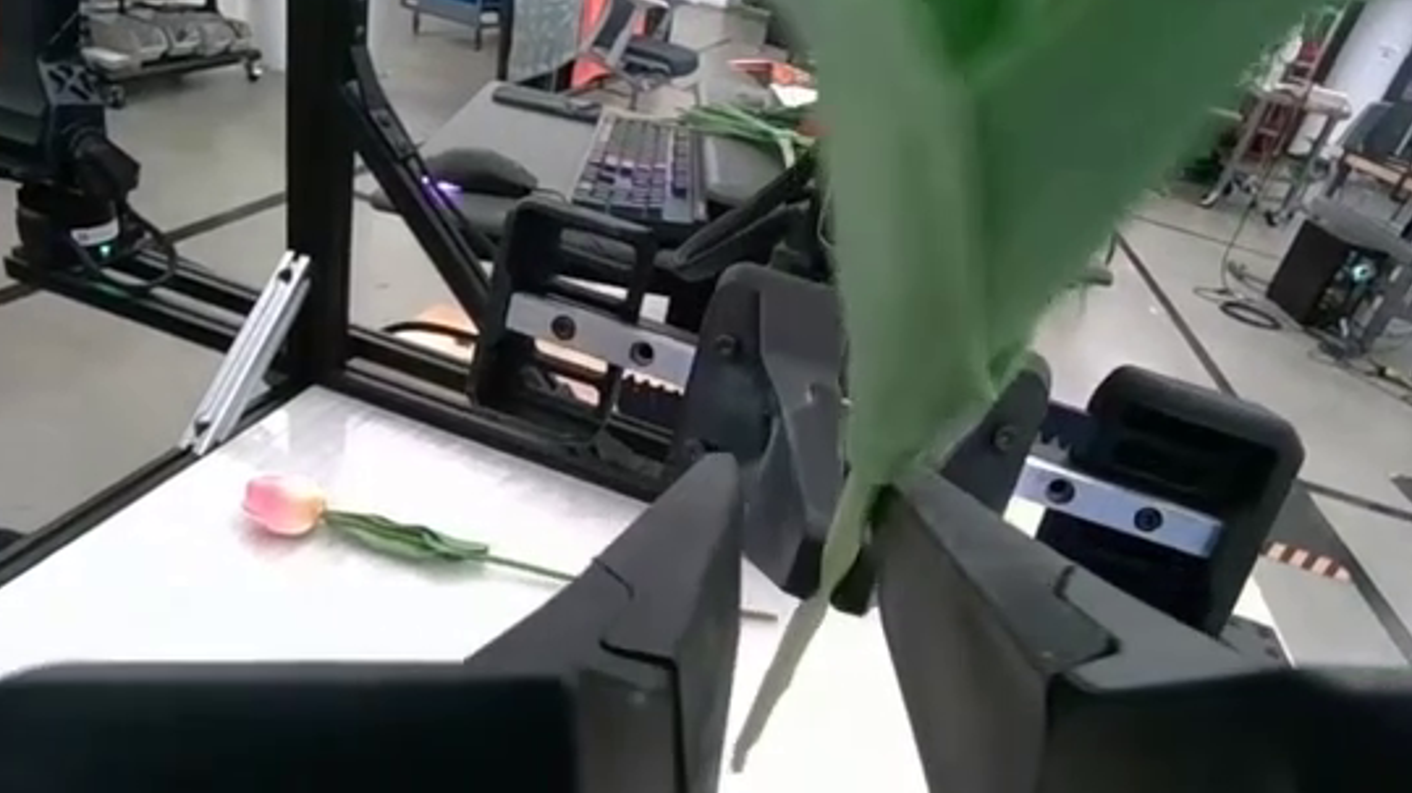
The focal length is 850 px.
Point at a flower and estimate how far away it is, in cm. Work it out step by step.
Position in the image: (281, 498)
Edges: (242, 506), (323, 506)
Span in the image = 323 − 242 = 81 px
Real span ≈ 4.6 cm
Distance = focal length × real span / span in the image = 850 × 4.6 / 81 = 48.3 cm
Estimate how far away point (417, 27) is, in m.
5.251
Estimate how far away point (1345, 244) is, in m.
4.381
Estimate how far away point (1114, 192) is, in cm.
6.9
